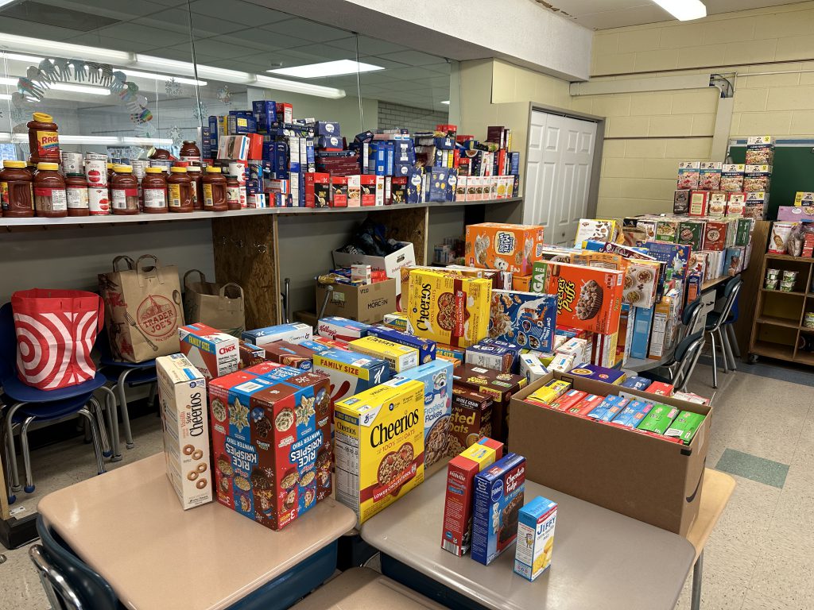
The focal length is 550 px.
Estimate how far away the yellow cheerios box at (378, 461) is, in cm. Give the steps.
Edges: (375, 385), (375, 514)
Real span ≈ 34.3 cm
Span in pixels = 514 − 385 = 129 px
Distance from the camera = focal length × real span ÷ span in pixels = 550 × 34.3 ÷ 129 = 146.2 cm
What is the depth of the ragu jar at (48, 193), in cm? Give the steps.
Edges: (47, 162), (50, 217)
Real span ≈ 24.6 cm
Span in pixels = √((50 − 47)² + (217 − 162)²) = 55 px
Distance from the camera = focal length × real span ÷ span in pixels = 550 × 24.6 ÷ 55 = 246.0 cm
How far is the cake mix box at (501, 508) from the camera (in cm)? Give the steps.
Edges: (500, 458), (494, 559)
Real span ≈ 24.0 cm
Span in pixels = √((500 − 494)² + (559 − 458)²) = 101 px
Distance from the camera = focal length × real span ÷ span in pixels = 550 × 24.0 ÷ 101 = 130.7 cm
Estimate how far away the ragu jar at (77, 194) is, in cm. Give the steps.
Edges: (75, 173), (78, 216)
Real span ≈ 20.0 cm
Span in pixels = √((78 − 75)² + (216 − 173)²) = 43 px
Distance from the camera = focal length × real span ÷ span in pixels = 550 × 20.0 ÷ 43 = 255.8 cm
